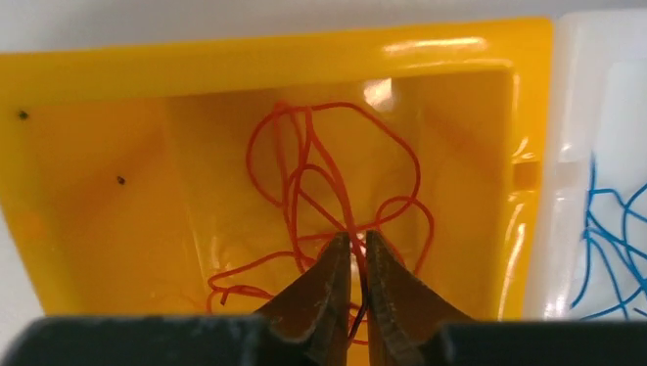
Out of point (43, 284) and point (2, 51), which one is the farther away?
Point (2, 51).

If you stretched a string from point (203, 166) straight to point (637, 136), how long would it be, in cm?
Around 18.4cm.

Measure point (118, 164) to point (97, 189), straight line. Use cm.
Around 1.3cm.

